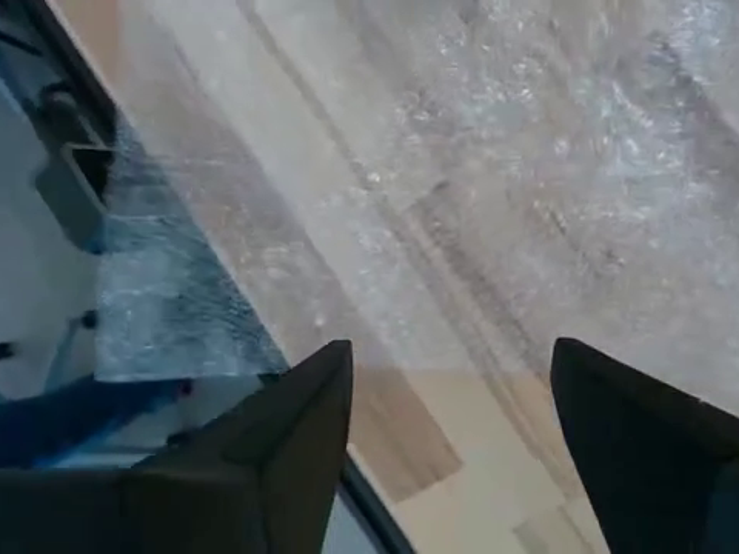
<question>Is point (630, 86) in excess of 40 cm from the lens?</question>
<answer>No</answer>
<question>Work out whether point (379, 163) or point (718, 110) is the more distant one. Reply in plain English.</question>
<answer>The farther one is point (379, 163).</answer>
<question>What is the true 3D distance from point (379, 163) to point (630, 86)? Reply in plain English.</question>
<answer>It's about 11.2 cm.</answer>
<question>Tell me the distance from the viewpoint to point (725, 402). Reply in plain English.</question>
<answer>Point (725, 402) sits about 19.6 cm away.</answer>
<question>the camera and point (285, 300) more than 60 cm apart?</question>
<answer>No</answer>
